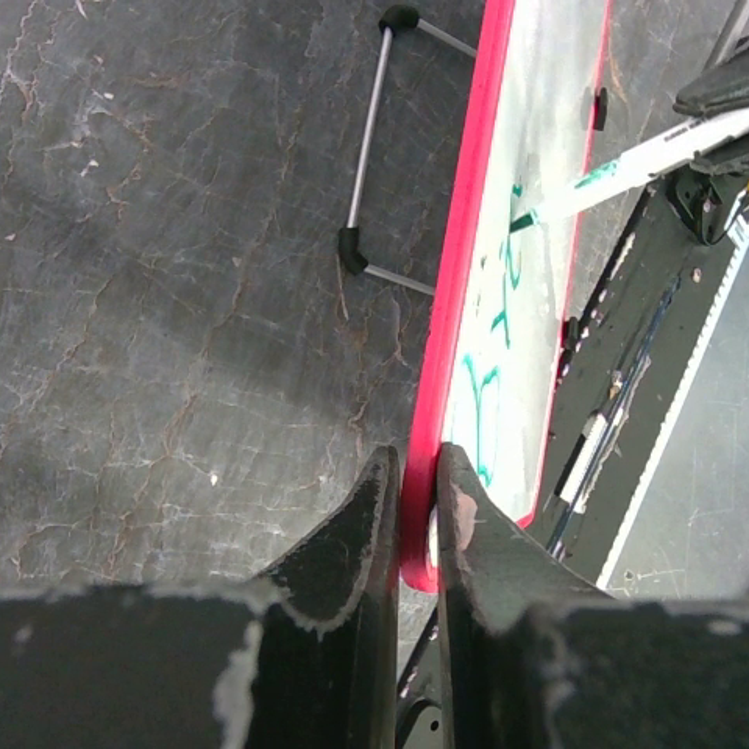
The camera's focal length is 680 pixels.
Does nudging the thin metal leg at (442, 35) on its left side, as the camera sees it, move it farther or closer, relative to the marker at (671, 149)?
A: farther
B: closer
B
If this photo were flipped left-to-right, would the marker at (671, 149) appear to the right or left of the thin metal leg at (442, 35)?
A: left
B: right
A
